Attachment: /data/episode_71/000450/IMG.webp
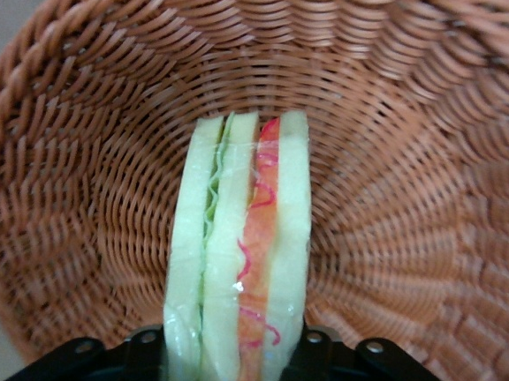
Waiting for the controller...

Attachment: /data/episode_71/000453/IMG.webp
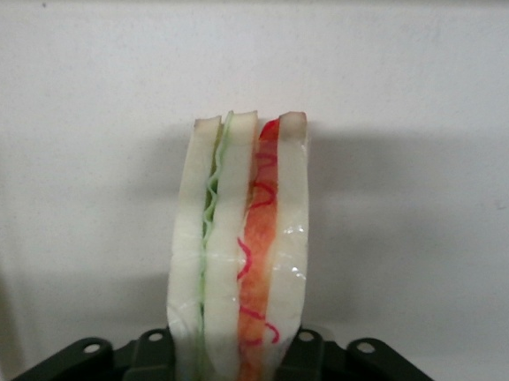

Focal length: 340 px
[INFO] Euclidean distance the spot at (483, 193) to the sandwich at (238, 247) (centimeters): 14.5
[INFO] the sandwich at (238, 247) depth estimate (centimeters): 11.1
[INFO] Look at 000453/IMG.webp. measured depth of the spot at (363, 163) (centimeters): 17.3
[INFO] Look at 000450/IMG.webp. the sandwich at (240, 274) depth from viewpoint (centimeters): 11.5
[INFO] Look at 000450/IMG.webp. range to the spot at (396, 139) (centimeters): 16.9
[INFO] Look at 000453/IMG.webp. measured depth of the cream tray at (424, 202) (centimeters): 17.9
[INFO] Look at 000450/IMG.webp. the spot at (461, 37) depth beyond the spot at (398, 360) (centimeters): 2.3
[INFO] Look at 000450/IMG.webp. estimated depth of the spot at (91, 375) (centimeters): 10.4
